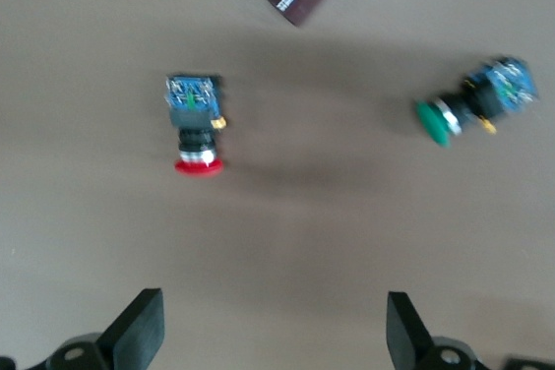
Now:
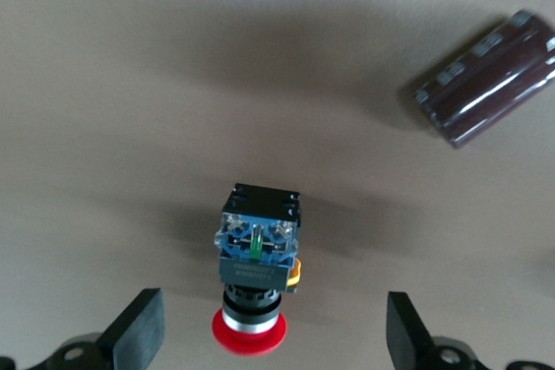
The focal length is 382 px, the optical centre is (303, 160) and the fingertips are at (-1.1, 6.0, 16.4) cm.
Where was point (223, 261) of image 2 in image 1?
[172, 112]
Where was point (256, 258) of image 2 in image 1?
[192, 108]
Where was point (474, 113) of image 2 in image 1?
[295, 1]
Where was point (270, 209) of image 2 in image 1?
[196, 78]
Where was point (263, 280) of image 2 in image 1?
[198, 122]
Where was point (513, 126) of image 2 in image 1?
[330, 15]
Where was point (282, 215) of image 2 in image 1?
[203, 77]
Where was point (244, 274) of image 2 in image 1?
[186, 120]
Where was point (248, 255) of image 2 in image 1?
[187, 107]
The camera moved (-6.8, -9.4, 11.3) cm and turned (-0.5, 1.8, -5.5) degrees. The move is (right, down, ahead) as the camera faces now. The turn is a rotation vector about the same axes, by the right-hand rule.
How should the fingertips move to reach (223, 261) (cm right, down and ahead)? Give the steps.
Same point in image 1: (172, 112)
Lens distortion: small
With the camera's turn undone = (172, 112) rotated by (0.5, -1.8, 5.5) degrees = (164, 95)
Parallax in y = 95 - 261 = -166 px
Pixels from centre = 95 - 160 = -65 px
Depth = (focal length · move down - pixels from centre · move ahead) / parallax = (382 · (-9.4) - (-65) · 11.3) / (-166) = (-3590.8 - (-734.5)) / (-166) = -2856.3 / (-166) = 17.2 cm
Right of the camera = (x - centre x) · depth / focal length = (223 - 303) · 17.2 / 382 = -3.6 cm
Down from the camera = (y - centre y) · depth / focal length = (261 - 160) · 17.2 / 382 = 4.5 cm
From the fingertips = (right, down, depth) - fingertips = (-3.6, 4.5, 17.2) - (-1.1, 6.0, 16.4) = (-2.5, -1.5, 0.8) cm
Between the fingers? maybe
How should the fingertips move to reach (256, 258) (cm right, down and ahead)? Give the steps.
Same point in image 1: (192, 108)
Lens distortion: small
With the camera's turn undone = (192, 108) rotated by (0.5, -1.8, 5.5) degrees = (184, 93)
Parallax in y = 93 - 258 = -165 px
Pixels from centre = 93 - 160 = -67 px
Depth = (focal length · move down - pixels from centre · move ahead) / parallax = (382 · (-9.4) - (-67) · 11.3) / (-165) = (-3590.8 - (-757.1)) / (-165) = -2833.7 / (-165) = 17.2 cm
Right of the camera = (x - centre x) · depth / focal length = (256 - 303) · 17.2 / 382 = -2.1 cm
Down from the camera = (y - centre y) · depth / focal length = (258 - 160) · 17.2 / 382 = 4.4 cm
From the fingertips = (right, down, depth) - fingertips = (-2.1, 4.4, 17.2) - (-1.1, 6.0, 16.4) = (-1.0, -1.6, 0.8) cm
Between the fingers? maybe
